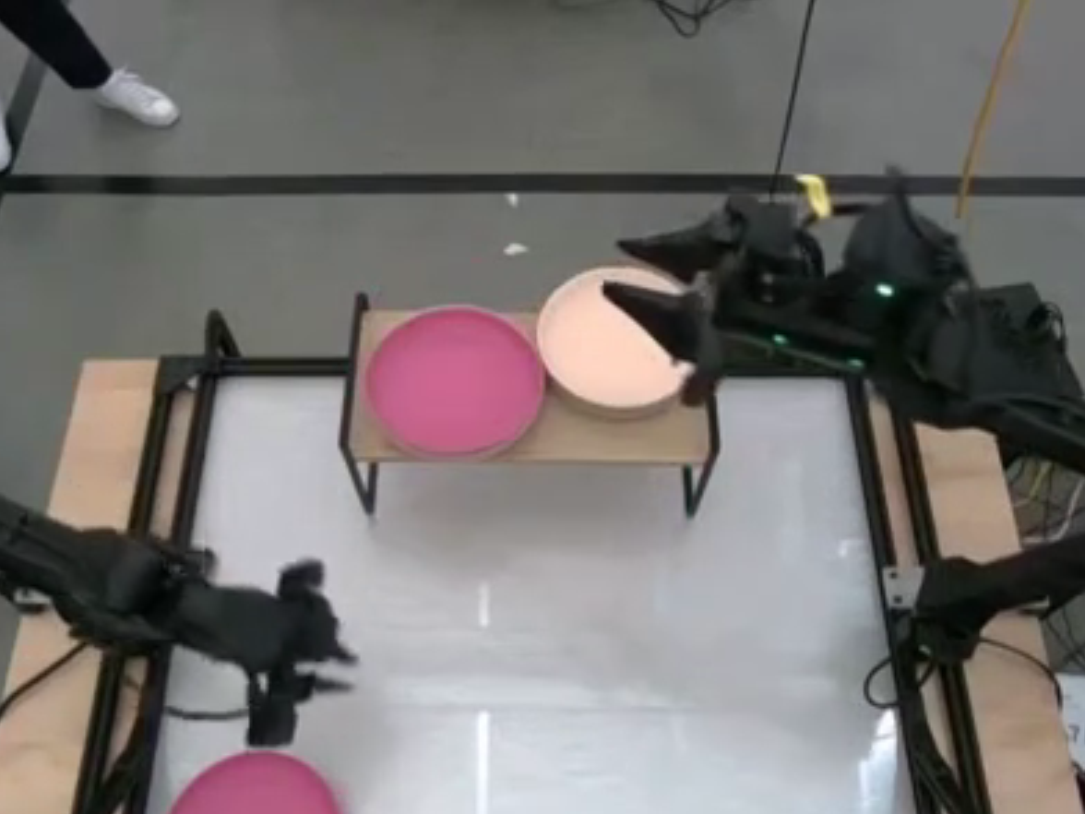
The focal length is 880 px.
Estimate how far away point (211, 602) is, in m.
0.697
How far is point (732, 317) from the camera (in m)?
0.644
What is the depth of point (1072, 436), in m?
0.625
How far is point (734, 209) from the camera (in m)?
0.665
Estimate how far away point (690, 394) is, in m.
0.626
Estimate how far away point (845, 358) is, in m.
0.650
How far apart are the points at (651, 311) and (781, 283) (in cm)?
10.1
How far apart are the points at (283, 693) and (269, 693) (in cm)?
1.5
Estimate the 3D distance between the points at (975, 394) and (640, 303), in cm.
24.6
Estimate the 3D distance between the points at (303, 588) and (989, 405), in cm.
57.3
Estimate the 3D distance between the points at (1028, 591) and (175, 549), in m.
0.767
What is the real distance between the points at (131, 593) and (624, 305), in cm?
45.9
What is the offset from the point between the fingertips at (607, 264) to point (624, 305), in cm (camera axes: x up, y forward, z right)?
-3.4, -1.0, 1.1
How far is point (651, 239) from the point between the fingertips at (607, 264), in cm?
3.9
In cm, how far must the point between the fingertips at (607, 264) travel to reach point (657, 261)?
4.5
